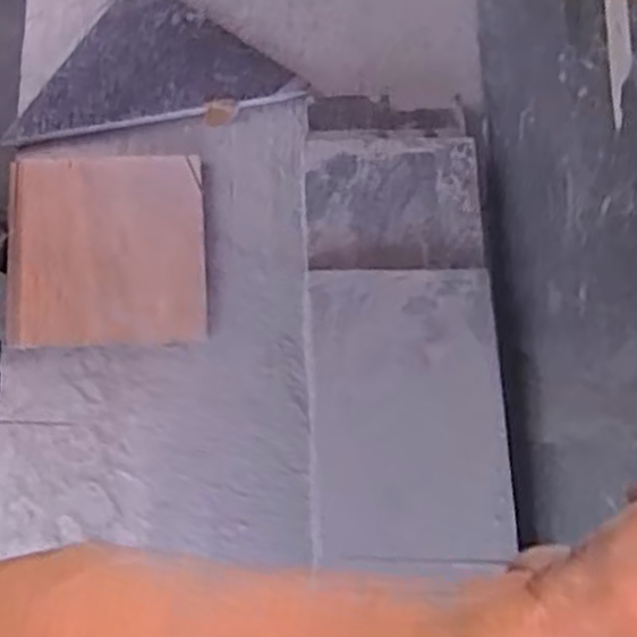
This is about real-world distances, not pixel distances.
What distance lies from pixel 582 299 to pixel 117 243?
1.229 ft

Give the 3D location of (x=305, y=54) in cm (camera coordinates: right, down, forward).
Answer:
(-1.2, -26.3, 74.7)

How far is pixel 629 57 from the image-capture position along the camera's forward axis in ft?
1.692

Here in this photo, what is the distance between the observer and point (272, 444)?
2.362 ft

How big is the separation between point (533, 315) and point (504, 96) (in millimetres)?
194

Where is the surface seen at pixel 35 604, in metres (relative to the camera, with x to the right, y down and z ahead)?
(-0.110, 0.107, 0.309)

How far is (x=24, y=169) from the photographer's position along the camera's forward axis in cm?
66.7

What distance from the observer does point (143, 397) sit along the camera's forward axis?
2.308 ft

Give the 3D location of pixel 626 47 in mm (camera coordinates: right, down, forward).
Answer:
(197, -179, 521)

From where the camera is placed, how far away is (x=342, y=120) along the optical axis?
2.361 feet

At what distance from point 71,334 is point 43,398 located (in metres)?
0.066

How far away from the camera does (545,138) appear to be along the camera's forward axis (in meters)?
0.634

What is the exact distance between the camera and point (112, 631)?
11.89 inches

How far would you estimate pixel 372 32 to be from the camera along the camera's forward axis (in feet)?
2.486

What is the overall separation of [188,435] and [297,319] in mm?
143

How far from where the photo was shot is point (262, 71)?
711mm

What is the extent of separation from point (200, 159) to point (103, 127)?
9.7cm

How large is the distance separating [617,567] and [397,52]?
0.585 meters
